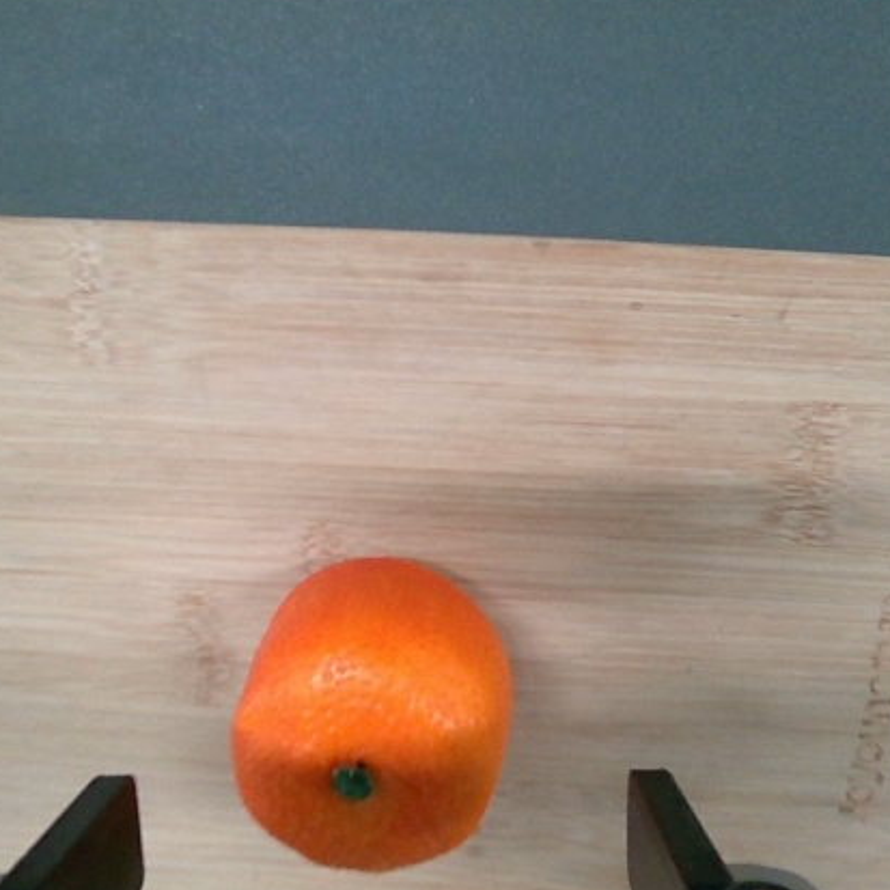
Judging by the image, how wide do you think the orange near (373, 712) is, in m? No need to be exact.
Approximately 0.06 metres
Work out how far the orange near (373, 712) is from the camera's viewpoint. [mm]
Approximately 174 millimetres
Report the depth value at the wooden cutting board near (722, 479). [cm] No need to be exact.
Approximately 21 centimetres
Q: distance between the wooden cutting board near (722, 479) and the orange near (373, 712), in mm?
Approximately 106 millimetres
